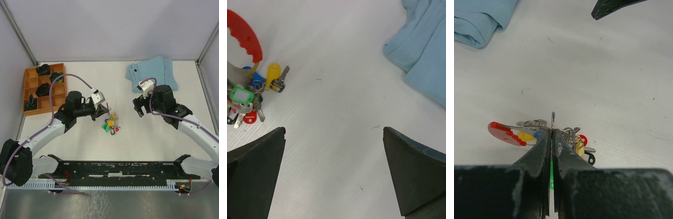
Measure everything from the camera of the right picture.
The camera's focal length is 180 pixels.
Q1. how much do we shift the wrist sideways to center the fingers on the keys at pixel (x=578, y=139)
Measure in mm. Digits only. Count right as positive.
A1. 43

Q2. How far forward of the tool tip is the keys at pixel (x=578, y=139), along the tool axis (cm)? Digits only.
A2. 6.8

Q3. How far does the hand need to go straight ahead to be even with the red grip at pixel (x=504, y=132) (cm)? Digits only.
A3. 2.3

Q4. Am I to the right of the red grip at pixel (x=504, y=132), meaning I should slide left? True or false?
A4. True

